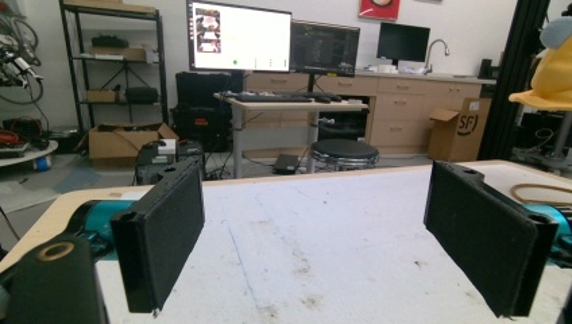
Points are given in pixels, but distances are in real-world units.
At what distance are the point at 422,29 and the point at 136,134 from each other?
10.117 ft

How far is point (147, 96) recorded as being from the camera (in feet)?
8.664

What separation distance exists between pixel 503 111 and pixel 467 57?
2.909 meters

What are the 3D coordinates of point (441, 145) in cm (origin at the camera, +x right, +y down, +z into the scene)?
(155.4, -16.9, 291.4)

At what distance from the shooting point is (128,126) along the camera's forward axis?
8.324ft

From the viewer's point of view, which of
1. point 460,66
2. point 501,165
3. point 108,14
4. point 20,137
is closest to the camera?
point 501,165

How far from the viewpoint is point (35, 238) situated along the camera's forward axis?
13.17 inches

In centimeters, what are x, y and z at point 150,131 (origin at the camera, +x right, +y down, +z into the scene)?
(-105.5, -23.7, 226.8)

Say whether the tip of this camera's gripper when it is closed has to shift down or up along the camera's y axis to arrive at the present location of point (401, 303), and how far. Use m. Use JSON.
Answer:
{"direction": "down", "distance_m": 0.110}

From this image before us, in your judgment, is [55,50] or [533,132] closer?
[55,50]

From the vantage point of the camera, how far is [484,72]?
3600 millimetres

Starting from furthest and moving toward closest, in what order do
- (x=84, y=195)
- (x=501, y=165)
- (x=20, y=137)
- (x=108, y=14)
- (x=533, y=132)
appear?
(x=533, y=132) → (x=108, y=14) → (x=20, y=137) → (x=501, y=165) → (x=84, y=195)

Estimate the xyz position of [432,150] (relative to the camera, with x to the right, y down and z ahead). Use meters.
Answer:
(1.535, -0.121, 3.066)

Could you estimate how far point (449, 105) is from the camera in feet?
10.270

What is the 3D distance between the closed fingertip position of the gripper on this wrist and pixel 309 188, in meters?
0.364

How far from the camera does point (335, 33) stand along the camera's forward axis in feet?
6.258

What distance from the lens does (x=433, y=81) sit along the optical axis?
298.4cm

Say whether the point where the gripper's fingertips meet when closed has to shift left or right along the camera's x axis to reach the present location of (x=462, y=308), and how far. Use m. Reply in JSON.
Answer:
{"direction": "right", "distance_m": 0.137}

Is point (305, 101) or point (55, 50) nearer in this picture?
point (305, 101)

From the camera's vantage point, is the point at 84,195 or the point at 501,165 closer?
the point at 84,195

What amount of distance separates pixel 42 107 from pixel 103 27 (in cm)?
91.5

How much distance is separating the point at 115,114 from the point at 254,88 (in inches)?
57.70

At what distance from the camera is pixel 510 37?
1232 millimetres

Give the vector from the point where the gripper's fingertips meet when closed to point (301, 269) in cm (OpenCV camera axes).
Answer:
(0.5, 9.5, 16.6)

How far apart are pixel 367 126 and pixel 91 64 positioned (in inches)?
107.15

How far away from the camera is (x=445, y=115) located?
2806 millimetres

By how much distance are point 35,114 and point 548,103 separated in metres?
3.489
